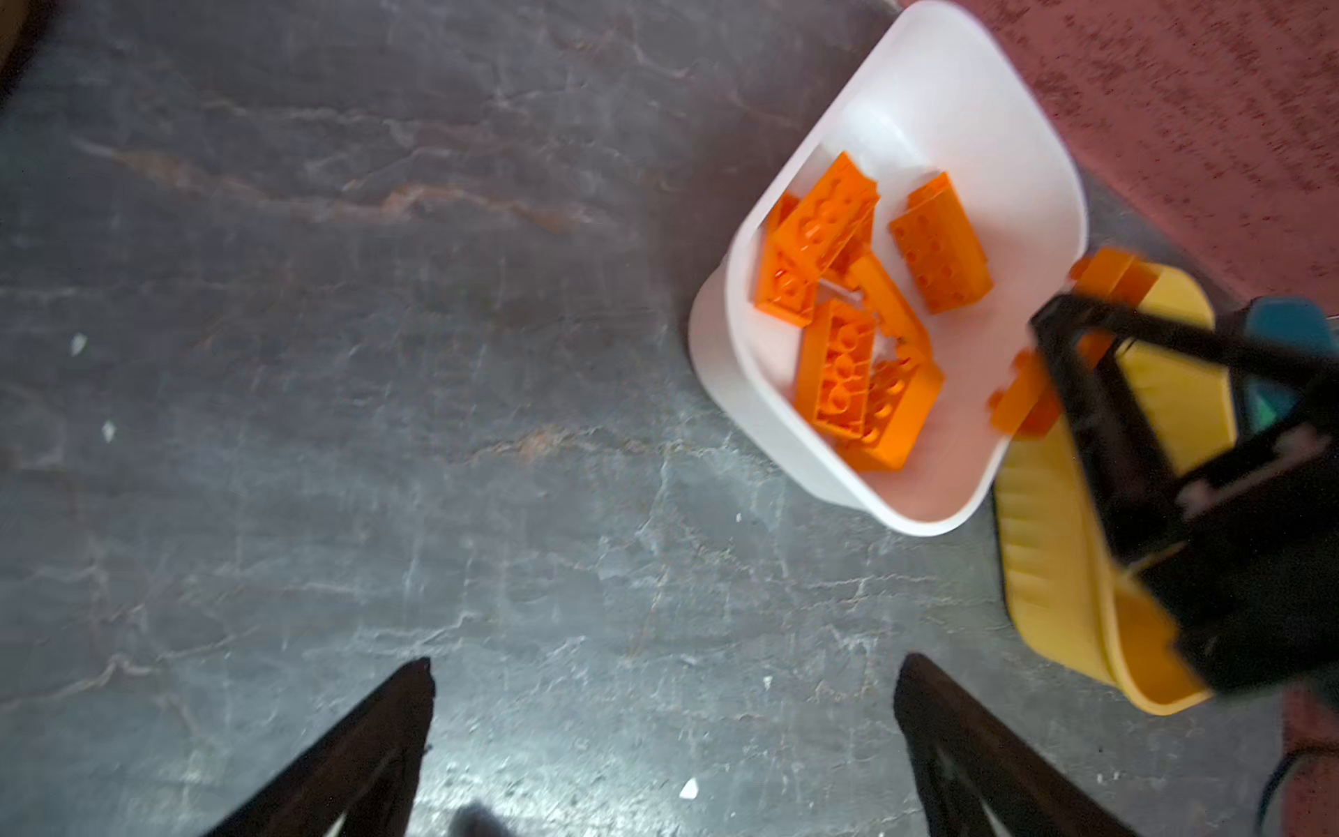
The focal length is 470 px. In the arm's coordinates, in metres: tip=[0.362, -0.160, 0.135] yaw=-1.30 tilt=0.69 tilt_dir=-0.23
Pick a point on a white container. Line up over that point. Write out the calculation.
White container: pixel (932, 109)
Where the gripper would land: (555, 573)
Gap right in the picture ~ 0.216 m
Gap up in the picture ~ 0.247 m
Picture right, in the arm's axes = (cos(yaw), sin(yaw)) = (cos(-1.30), sin(-1.30)) = (0.267, -0.964)
Picture up, in the arm's axes = (-sin(yaw), cos(yaw)) = (0.964, 0.267)
Move = gap right * picture right + gap up * picture up = 0.216 * (0.267, -0.964) + 0.247 * (0.964, 0.267) = (0.296, -0.142) m
Goal = tip + move = (0.362, -0.160) + (0.296, -0.142) = (0.658, -0.302) m
Length of the move = sqrt(0.296**2 + (-0.142)**2) = 0.328 m
Already lined up (within 0.02 m)? 0.328 >= 0.02, so no
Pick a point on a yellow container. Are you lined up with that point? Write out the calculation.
Yellow container: pixel (1085, 614)
Where the gripper would land: (555, 573)
Gap right in the picture ~ 0.279 m
Gap up in the picture ~ -0.033 m
Picture right, in the arm's axes = (cos(yaw), sin(yaw)) = (cos(-1.30), sin(-1.30)) = (0.267, -0.964)
Picture up, in the arm's axes = (-sin(yaw), cos(yaw)) = (0.964, 0.267)
Move = gap right * picture right + gap up * picture up = 0.279 * (0.267, -0.964) + (-0.033) * (0.964, 0.267) = (0.043, -0.278) m
Goal = tip + move = (0.362, -0.160) + (0.043, -0.278) = (0.405, -0.438) m
Length of the move = sqrt(0.043**2 + (-0.278)**2) = 0.281 m
Lined up (within 0.02 m)? 0.281 >= 0.02, so no
